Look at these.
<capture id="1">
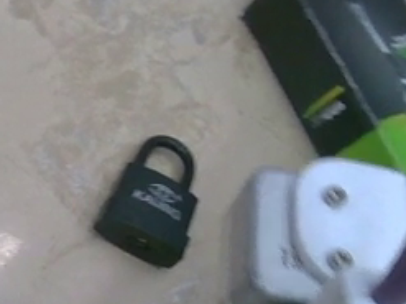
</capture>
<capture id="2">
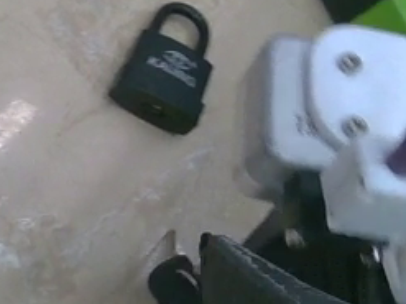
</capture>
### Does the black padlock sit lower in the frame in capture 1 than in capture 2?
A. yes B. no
A. yes

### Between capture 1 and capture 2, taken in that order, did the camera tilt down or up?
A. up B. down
B. down

